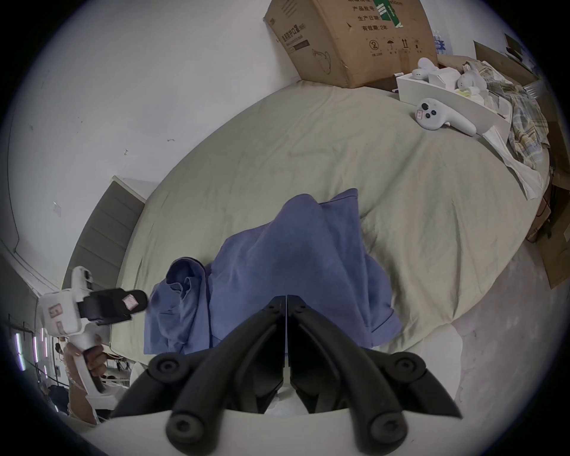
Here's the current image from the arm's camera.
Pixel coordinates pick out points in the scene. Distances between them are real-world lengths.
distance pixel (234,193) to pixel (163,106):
100.3 centimetres
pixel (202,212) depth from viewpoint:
37.6 centimetres
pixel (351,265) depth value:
14.7 centimetres
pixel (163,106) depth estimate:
68.2 centimetres
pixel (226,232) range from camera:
28.9 centimetres
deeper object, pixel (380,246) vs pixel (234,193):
pixel (234,193)
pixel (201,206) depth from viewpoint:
39.4 centimetres
